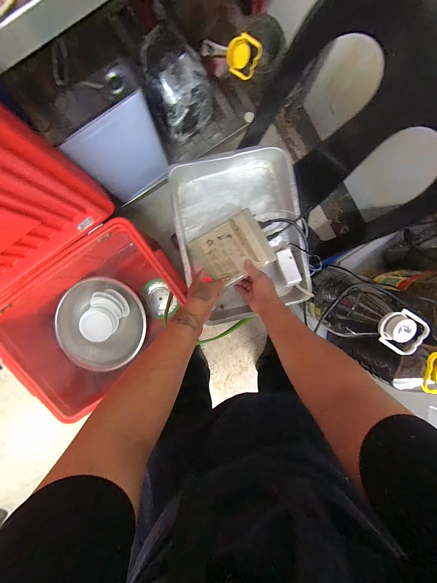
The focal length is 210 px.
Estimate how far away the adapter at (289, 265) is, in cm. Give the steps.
Endpoints: (281, 250), (295, 285)
Physical span ~ 10.1 cm
Span in pixels = sqrt((295 - 281)**2 + (285 - 250)**2) = 38 px
Distance = focal length * physical span / span in pixels = 210 * 10.1 / 38 = 55.8 cm
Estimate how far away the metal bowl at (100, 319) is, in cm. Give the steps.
Endpoints: (100, 276), (100, 372)
Physical span ~ 38.9 cm
Span in pixels = 372 - 276 = 96 px
Distance = focal length * physical span / span in pixels = 210 * 38.9 / 96 = 85.1 cm
